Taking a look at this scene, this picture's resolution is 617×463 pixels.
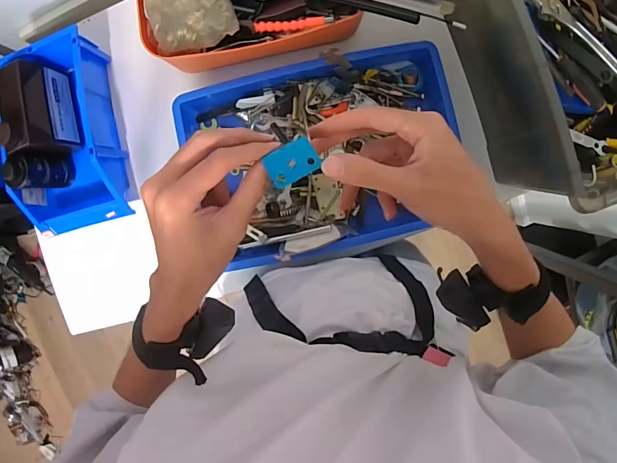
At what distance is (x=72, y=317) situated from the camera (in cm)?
75.7

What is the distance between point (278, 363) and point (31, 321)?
1.676 m

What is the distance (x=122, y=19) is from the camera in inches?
27.38

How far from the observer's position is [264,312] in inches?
20.95

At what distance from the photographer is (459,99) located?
2.321 feet

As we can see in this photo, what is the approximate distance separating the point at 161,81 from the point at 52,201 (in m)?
0.321

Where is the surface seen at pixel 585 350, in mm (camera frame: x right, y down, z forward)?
(264, 123, 345)

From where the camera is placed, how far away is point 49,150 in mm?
633

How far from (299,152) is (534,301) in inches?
9.14

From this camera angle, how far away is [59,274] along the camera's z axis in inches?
28.72

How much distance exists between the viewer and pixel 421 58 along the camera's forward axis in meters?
0.653

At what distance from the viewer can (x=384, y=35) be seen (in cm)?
68.7

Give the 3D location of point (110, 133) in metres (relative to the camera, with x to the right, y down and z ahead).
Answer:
(-0.355, -0.167, 0.701)

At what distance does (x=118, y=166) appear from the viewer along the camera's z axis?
2.228ft

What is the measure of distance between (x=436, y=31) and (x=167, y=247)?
619 mm

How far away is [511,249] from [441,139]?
0.102 metres

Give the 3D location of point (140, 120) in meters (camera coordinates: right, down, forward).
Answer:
(-0.305, -0.194, 0.723)
